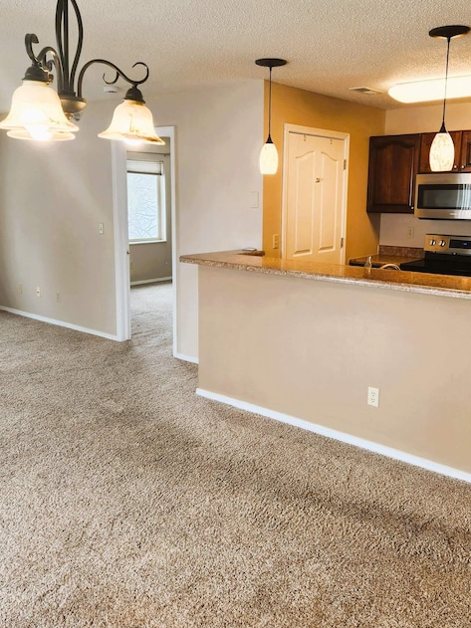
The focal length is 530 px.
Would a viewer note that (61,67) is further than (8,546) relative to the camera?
No

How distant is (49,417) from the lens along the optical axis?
12.3 ft

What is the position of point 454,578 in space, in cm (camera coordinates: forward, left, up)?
(219, -88, -106)

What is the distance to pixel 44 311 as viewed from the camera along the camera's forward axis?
20.6 feet

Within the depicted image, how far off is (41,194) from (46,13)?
141 inches

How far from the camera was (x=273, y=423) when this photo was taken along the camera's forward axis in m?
3.60

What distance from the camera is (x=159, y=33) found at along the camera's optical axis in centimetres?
283

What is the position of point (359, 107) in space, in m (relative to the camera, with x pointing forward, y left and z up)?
(4.83, -1.18, 1.95)

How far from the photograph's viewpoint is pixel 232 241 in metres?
4.33

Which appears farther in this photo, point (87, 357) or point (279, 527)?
point (87, 357)

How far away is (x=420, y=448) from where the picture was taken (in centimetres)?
306

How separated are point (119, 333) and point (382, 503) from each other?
135 inches

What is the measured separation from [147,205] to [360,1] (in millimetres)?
6494

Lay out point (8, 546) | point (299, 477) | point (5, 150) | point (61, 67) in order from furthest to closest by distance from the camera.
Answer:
point (5, 150)
point (299, 477)
point (8, 546)
point (61, 67)

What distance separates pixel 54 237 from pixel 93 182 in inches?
36.8

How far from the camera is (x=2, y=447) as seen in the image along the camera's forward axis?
131 inches

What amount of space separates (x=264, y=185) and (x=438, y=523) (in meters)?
2.58

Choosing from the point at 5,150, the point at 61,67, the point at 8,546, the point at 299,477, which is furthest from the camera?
the point at 5,150

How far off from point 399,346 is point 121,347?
3.03 m

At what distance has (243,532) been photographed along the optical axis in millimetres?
2496

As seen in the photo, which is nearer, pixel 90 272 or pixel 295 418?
pixel 295 418

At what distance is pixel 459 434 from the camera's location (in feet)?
9.52

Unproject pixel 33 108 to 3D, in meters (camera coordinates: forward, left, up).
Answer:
(1.44, 0.56, 0.57)
